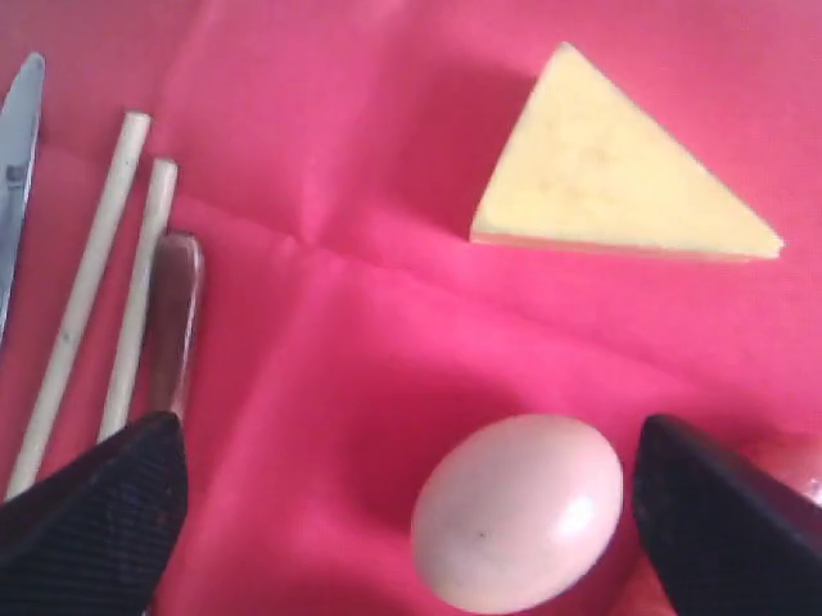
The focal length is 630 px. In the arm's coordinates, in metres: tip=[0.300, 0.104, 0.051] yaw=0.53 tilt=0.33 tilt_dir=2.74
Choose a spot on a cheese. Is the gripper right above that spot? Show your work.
Cheese: pixel (617, 173)
Going straight down, the gripper lands at: (453, 381)
Gap right in the picture ≈ 0.039 m
Gap up in the picture ≈ 0.056 m
Picture right, in the arm's axes = (cos(yaw), sin(yaw)) = (cos(0.53), sin(0.53)) = (0.863, 0.506)
Picture up, in the arm's axes = (-sin(yaw), cos(yaw)) = (-0.506, 0.863)
Move = gap right · picture right + gap up · picture up = 0.039 · (0.863, 0.506) + 0.056 · (-0.506, 0.863) = (0.005, 0.068) m
Target = tip + move = (0.300, 0.104) + (0.005, 0.068) = (0.305, 0.172) m
Length of the move = √(0.005² + 0.068²) = 0.068 m
Lined up (within 0.02 m)? 0.068 ≥ 0.02, so no
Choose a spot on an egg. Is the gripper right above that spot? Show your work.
Egg: pixel (518, 507)
Going straight down, the gripper lands at: (453, 381)
Gap right in the picture ≈ 0.019 m
Gap up in the picture ≈ -0.018 m
Picture right, in the arm's axes = (cos(yaw), sin(yaw)) = (cos(0.53), sin(0.53)) = (0.863, 0.506)
Picture up, in the arm's axes = (-sin(yaw), cos(yaw)) = (-0.506, 0.863)
Move = gap right · picture right + gap up · picture up = 0.019 · (0.863, 0.506) + (-0.018) · (-0.506, 0.863) = (0.026, -0.006) m
Target = tip + move = (0.300, 0.104) + (0.026, -0.006) = (0.326, 0.098) m
Length of the move = √(0.026² + (-0.006)²) = 0.027 m
Lined up (within 0.02 m)? 0.027 ≥ 0.02, so no
